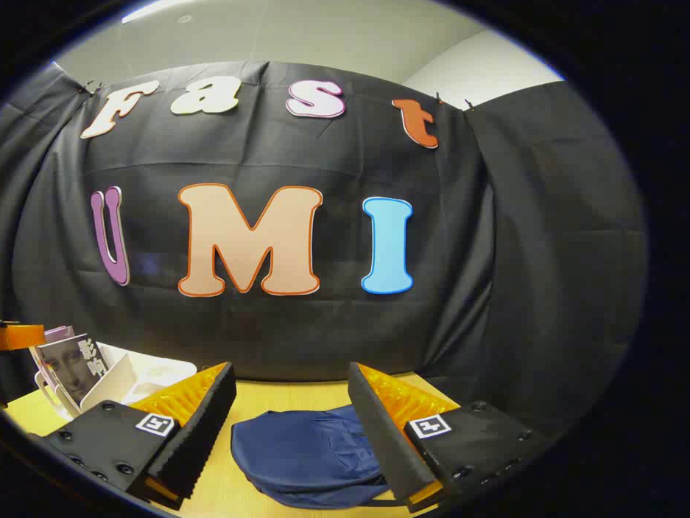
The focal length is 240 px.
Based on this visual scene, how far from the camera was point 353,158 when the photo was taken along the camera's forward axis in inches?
25.38

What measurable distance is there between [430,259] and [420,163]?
0.371 metres

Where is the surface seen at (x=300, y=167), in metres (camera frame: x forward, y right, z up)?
(0.581, -0.110, 0.278)

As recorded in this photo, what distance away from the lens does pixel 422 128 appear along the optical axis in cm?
74.9

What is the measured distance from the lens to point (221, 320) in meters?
0.551

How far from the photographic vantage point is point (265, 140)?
545 millimetres

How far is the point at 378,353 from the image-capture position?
680 millimetres

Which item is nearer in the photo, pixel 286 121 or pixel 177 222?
pixel 177 222

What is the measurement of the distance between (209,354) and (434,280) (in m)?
0.738

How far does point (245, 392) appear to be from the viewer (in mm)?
524

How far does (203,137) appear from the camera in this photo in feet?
1.553

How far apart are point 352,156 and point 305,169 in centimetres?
15.8

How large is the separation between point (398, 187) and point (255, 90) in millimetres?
577

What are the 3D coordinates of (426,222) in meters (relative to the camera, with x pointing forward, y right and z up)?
(0.728, 0.266, 0.133)

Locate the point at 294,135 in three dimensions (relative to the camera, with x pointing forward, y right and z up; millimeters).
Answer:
(575, -123, 399)

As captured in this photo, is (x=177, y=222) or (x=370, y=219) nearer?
(x=177, y=222)

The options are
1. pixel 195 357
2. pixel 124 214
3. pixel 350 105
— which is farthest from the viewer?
pixel 350 105

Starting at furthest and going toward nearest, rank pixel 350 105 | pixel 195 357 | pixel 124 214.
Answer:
pixel 350 105
pixel 195 357
pixel 124 214

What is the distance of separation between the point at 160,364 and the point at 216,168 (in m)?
0.541

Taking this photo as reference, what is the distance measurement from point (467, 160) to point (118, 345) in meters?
1.518

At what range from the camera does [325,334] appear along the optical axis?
630mm

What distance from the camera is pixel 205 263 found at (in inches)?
20.50
